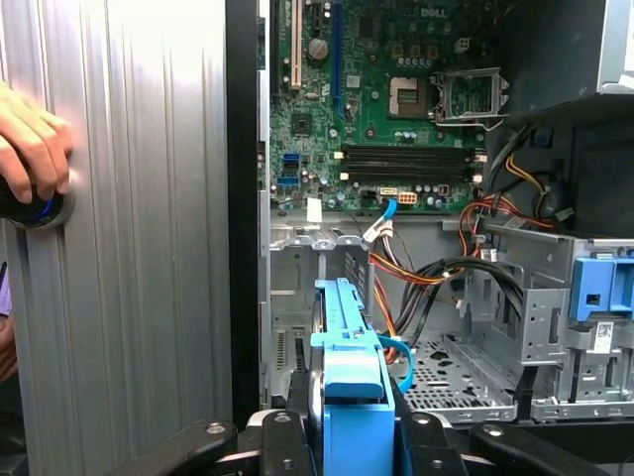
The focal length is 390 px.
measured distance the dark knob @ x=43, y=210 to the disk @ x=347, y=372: 395 millimeters.
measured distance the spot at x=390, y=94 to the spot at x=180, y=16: 231 millimeters.
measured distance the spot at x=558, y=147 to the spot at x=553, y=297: 229 millimeters.
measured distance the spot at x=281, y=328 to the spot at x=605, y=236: 332 millimeters.
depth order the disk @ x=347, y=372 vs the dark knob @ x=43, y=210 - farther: The dark knob.
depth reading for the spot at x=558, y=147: 439 millimeters.
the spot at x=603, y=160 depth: 395 millimeters.
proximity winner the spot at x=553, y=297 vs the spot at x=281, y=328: The spot at x=553, y=297.
